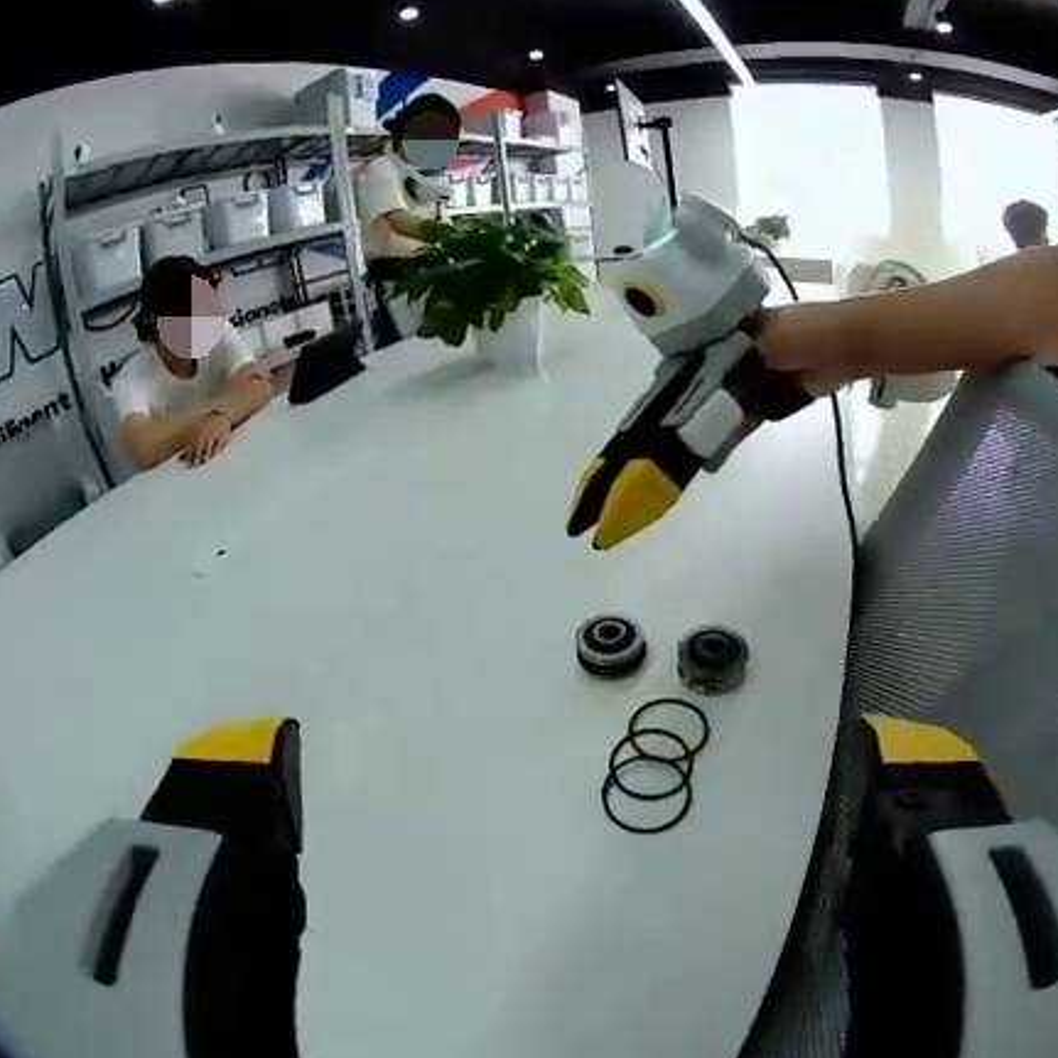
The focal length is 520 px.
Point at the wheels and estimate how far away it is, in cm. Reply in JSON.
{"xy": [610, 646], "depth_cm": 29.6}
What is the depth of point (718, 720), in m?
0.260
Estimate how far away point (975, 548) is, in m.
0.235
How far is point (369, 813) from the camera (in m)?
0.218
